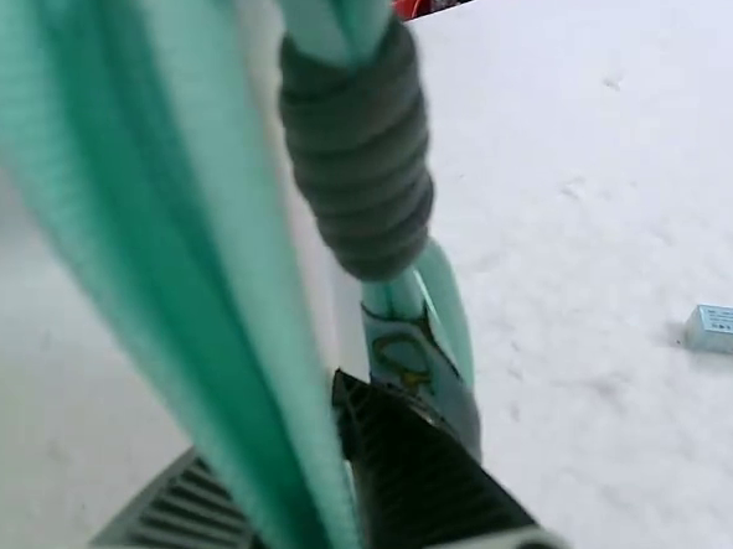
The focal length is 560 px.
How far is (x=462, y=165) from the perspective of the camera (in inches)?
14.19

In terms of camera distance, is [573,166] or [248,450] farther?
[573,166]

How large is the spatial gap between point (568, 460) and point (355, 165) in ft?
0.65

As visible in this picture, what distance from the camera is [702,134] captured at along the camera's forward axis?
0.37 m

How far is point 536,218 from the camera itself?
32.8 centimetres

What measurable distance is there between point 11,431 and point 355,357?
16.4cm

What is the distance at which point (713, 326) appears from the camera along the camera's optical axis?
10.19 inches

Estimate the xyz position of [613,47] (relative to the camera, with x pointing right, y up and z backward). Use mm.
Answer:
(192, 176, -437)

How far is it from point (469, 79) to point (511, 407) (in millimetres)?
262

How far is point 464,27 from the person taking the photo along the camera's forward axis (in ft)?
1.53

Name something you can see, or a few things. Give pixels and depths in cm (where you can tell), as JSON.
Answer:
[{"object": "pen", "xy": [360, 155]}, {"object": "small pale-blue eraser", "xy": [722, 329], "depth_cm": 25.8}]

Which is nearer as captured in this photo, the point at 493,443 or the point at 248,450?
the point at 248,450

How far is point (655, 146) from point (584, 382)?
0.610 ft

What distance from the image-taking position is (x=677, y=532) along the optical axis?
219mm

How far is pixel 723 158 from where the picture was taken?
351 mm

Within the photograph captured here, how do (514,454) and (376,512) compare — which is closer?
(376,512)

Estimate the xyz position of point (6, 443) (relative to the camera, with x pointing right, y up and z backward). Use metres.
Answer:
(-0.166, -0.078, -0.258)

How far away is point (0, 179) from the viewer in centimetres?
36.8
